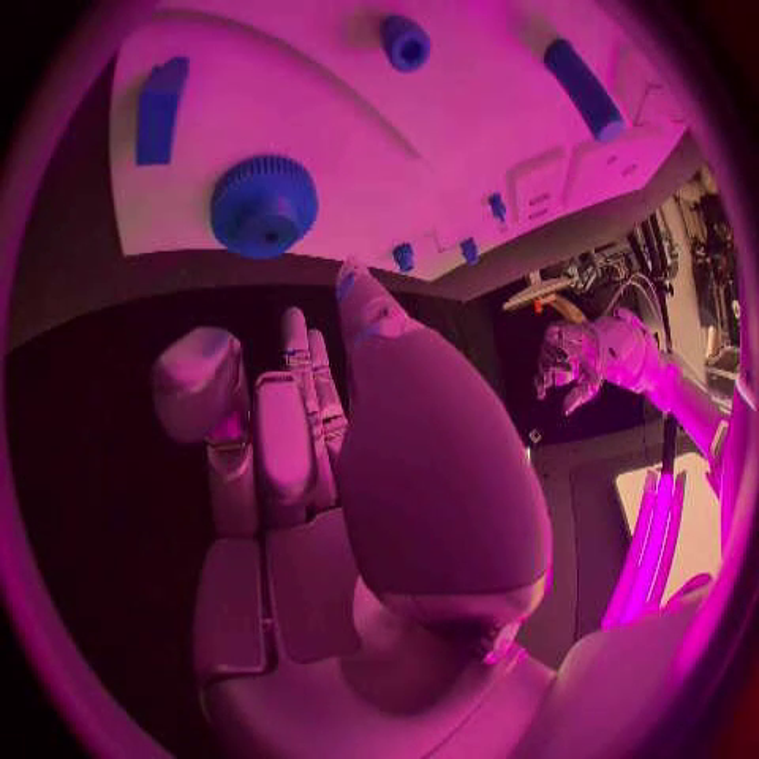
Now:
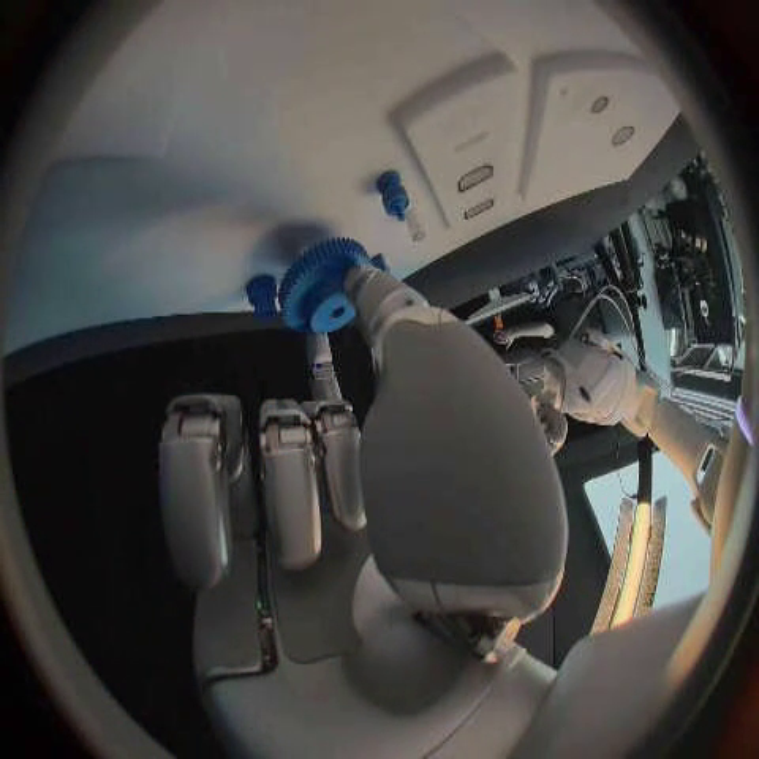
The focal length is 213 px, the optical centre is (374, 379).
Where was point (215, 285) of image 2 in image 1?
[382, 243]
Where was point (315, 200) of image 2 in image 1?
[461, 204]
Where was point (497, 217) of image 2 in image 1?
[548, 216]
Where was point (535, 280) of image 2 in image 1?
[575, 265]
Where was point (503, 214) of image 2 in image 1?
[552, 215]
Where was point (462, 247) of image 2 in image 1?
[522, 236]
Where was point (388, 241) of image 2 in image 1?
[482, 230]
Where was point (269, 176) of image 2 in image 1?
[451, 189]
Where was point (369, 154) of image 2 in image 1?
[494, 186]
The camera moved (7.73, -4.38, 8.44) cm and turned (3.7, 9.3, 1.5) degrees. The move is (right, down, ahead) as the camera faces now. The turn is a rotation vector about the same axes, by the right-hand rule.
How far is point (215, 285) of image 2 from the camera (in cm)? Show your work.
In image 1: (382, 243)
Lens distortion: too large to triangulate
Depth ≈ 11.1 cm
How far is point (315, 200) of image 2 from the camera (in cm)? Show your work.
In image 1: (461, 204)
Lens distortion: too large to triangulate
Depth ≈ 9.0 cm
